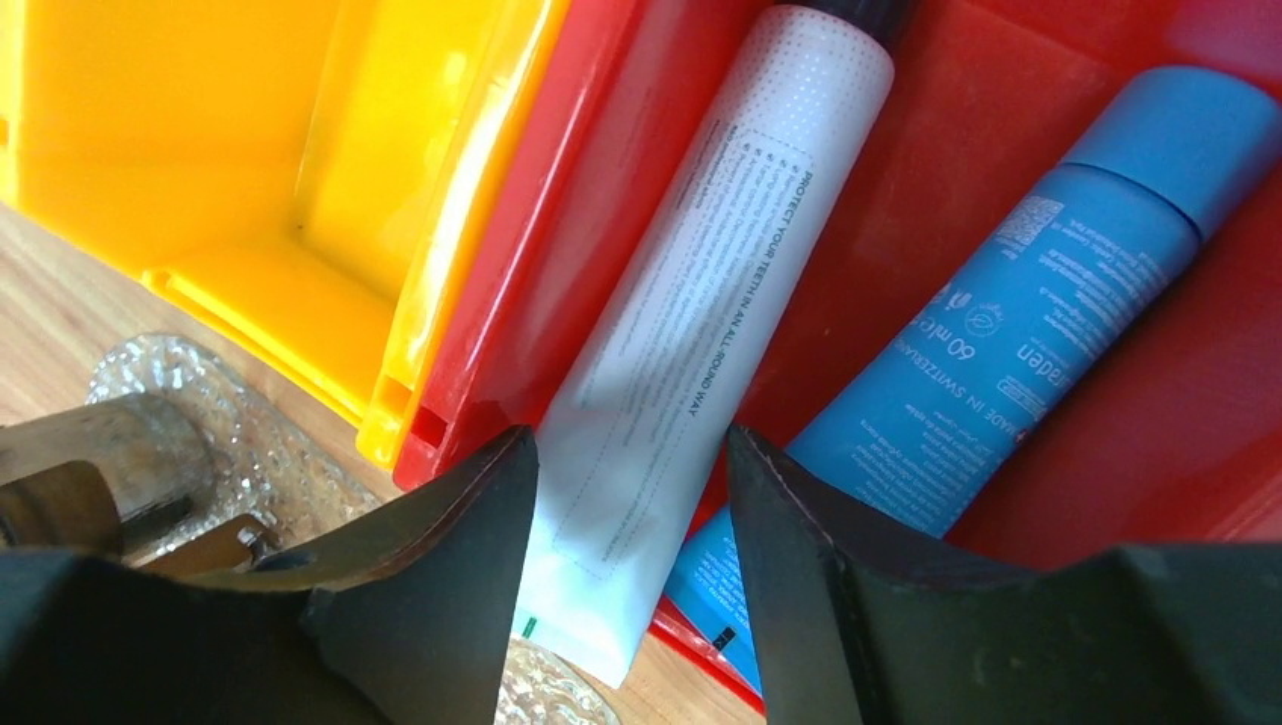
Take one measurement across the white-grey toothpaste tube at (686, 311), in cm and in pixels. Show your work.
Real size ~ 3.3 cm
Opposite edges: (621, 282), (765, 346)
Apparent size = sqrt((765 - 621)**2 + (346 - 282)**2) = 158 px
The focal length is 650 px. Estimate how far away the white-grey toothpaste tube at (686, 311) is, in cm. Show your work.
Distance = focal length * real size / apparent size = 650 * 3.3 / 158 = 13.6 cm
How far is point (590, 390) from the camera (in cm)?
13.9
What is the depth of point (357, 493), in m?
0.245
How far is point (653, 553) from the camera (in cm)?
13.9
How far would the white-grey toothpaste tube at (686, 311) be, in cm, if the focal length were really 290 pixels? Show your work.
Distance = focal length * real size / apparent size = 290 * 3.3 / 158 = 6.1 cm
